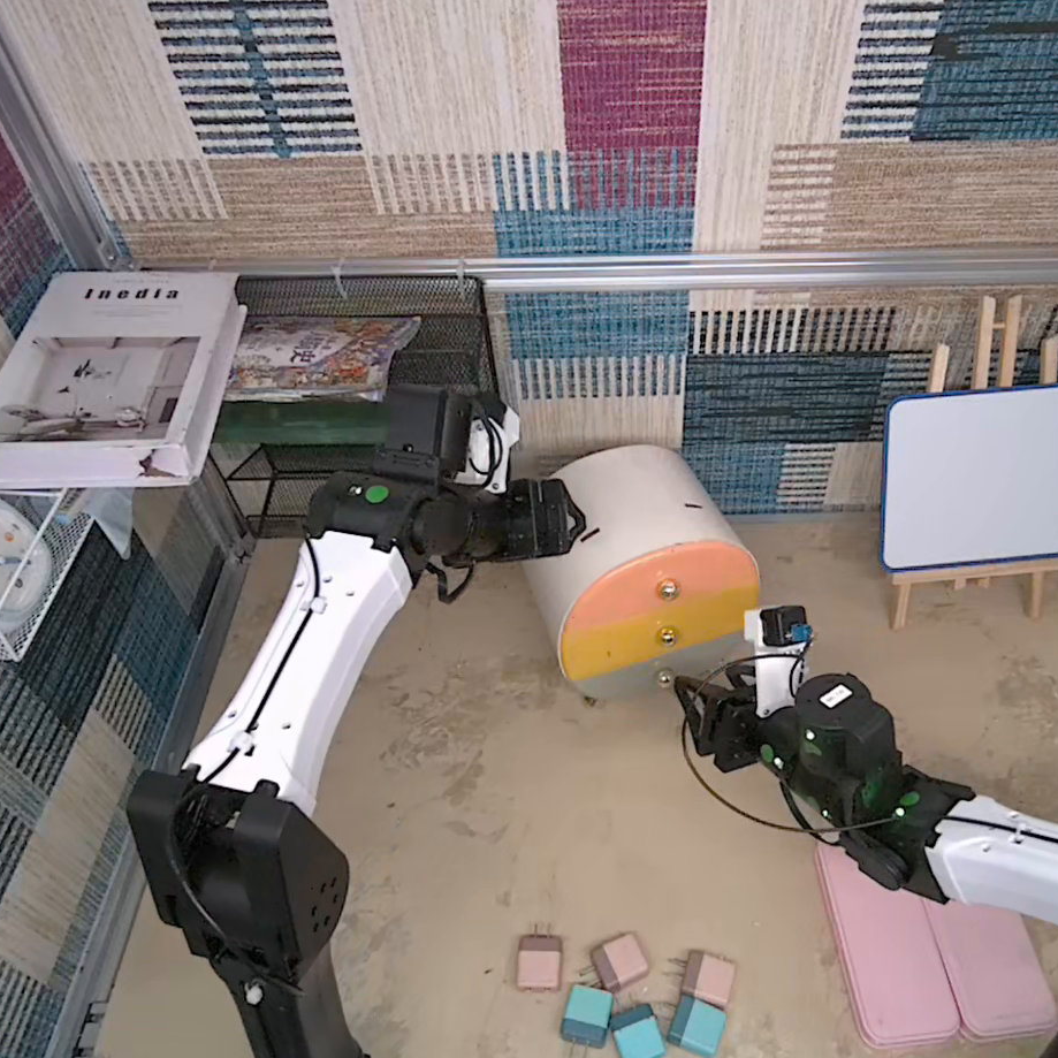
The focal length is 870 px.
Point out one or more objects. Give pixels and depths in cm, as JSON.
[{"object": "colourful snack bag", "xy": [276, 358], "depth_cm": 85.7}, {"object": "wooden easel", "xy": [905, 583], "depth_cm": 107.8}, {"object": "green book", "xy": [276, 423], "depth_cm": 97.3}, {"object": "white magazine box", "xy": [129, 372], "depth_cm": 77.2}, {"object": "blue framed whiteboard", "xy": [971, 476], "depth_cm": 103.0}]
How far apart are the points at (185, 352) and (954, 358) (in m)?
0.792
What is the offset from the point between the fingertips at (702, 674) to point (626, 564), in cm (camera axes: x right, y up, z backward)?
-7.3, 10.6, -1.7
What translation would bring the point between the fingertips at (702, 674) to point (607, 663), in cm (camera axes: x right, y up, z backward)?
-9.3, 0.3, -10.3
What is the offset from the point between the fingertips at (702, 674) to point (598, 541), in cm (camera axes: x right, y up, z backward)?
-10.2, 13.0, -4.8
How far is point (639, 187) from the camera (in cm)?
90.2
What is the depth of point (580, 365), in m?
1.083
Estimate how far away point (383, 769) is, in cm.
100.0
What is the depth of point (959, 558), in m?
1.072
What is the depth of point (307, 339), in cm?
90.1
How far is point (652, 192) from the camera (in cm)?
91.0
